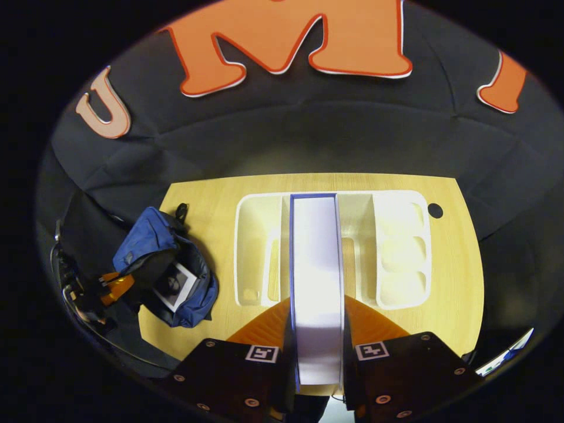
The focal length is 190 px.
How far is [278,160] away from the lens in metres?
0.478

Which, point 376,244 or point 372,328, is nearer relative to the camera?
point 372,328

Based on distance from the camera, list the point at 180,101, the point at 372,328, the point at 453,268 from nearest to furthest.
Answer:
the point at 372,328 < the point at 180,101 < the point at 453,268

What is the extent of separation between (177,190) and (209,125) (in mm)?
471

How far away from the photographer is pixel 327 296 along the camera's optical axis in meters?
0.108

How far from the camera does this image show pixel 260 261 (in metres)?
0.449

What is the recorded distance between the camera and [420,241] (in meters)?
0.251

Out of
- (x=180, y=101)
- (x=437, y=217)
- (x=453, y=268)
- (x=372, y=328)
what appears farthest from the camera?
(x=437, y=217)

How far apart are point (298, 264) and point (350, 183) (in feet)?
1.534

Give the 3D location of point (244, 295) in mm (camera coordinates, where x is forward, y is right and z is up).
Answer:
(348, -83, -193)

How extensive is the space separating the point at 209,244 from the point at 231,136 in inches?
14.09

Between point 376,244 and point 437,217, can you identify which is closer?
point 376,244

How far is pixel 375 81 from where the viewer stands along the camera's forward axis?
19.3 cm

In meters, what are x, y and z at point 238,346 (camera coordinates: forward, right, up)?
(0.067, -0.025, -0.072)

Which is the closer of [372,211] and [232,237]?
[372,211]

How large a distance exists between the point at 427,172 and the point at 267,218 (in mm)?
488

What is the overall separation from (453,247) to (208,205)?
787 mm

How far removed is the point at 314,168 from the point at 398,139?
254 millimetres

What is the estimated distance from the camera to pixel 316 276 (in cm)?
11.5

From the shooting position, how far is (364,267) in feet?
1.286

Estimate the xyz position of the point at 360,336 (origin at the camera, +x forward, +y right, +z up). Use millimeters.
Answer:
(72, 38, -76)

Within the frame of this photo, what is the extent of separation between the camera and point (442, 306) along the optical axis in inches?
11.48

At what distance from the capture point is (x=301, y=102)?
0.889ft
